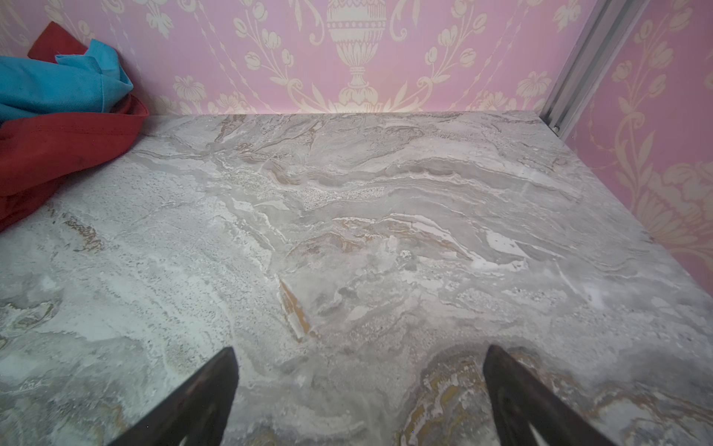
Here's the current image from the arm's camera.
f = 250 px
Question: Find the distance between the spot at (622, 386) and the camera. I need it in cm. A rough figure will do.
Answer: 15 centimetres.

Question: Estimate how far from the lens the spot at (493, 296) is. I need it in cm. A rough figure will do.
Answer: 19 centimetres.

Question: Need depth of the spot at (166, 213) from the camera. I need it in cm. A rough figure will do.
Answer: 26 centimetres.

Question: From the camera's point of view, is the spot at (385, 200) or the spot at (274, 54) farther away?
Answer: The spot at (274, 54).

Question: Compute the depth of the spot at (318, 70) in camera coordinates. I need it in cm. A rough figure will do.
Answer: 38 centimetres.

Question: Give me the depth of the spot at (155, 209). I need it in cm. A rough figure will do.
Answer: 26 centimetres.

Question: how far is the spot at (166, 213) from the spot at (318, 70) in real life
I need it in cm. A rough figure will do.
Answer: 28 centimetres.

